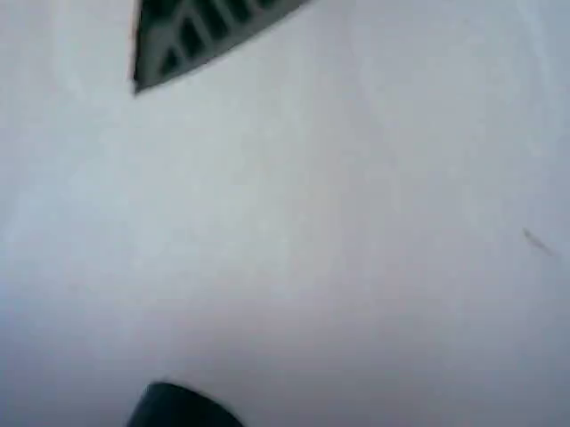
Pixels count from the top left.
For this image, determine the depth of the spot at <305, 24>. 16.3 centimetres
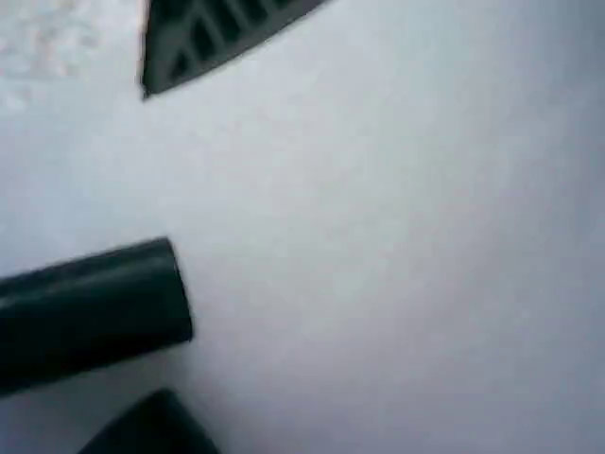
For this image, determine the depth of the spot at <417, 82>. 18.0 centimetres
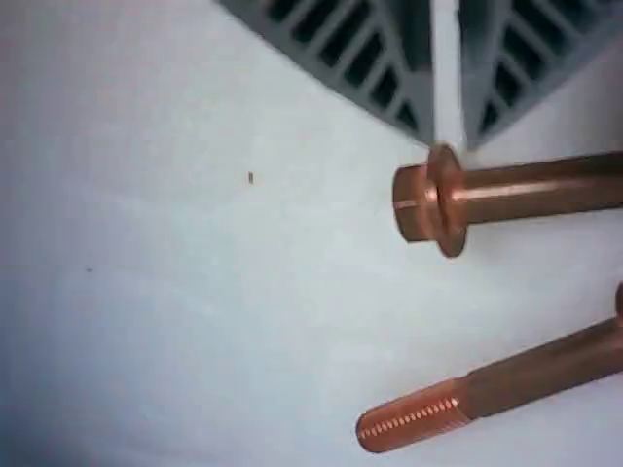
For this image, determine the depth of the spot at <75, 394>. 17.1 centimetres
